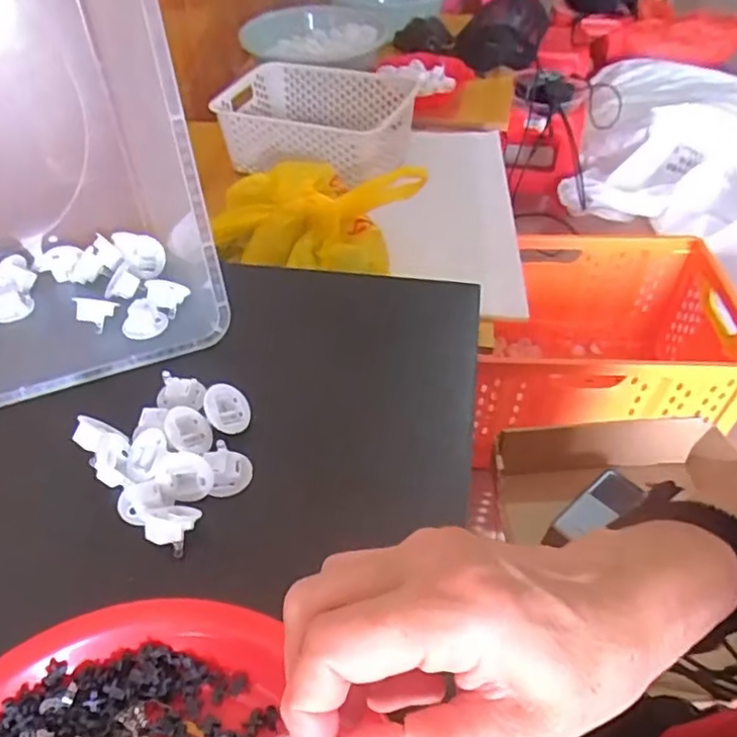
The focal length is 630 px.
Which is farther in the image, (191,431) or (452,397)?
(452,397)

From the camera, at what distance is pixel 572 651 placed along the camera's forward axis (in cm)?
17.6

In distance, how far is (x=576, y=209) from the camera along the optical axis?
1865 millimetres

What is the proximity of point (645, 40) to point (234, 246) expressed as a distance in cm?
213.8

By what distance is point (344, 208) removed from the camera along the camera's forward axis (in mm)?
897

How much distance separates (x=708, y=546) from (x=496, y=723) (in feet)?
0.380

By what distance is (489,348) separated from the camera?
84.2cm

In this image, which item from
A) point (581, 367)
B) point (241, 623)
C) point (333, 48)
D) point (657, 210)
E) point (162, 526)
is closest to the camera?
point (241, 623)

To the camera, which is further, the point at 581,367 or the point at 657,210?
the point at 657,210

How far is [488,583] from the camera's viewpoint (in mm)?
169

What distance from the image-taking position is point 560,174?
79.42 inches

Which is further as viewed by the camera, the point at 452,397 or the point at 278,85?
the point at 278,85

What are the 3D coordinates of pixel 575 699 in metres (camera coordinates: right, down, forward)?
(0.060, 0.096, 0.176)

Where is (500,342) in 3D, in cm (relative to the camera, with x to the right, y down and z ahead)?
(31.6, -5.4, 157.0)

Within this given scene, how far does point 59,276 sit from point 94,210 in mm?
63

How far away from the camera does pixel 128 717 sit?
0.858 feet

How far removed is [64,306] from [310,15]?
1268 millimetres

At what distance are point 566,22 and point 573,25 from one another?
0.027m

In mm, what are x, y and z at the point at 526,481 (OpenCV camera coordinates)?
(218, 163, 884)

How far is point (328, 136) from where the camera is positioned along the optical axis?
1007 millimetres

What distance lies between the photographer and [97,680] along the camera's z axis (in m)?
0.266

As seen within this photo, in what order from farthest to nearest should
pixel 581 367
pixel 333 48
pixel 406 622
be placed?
pixel 333 48, pixel 581 367, pixel 406 622

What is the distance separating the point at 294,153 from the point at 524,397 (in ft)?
1.889
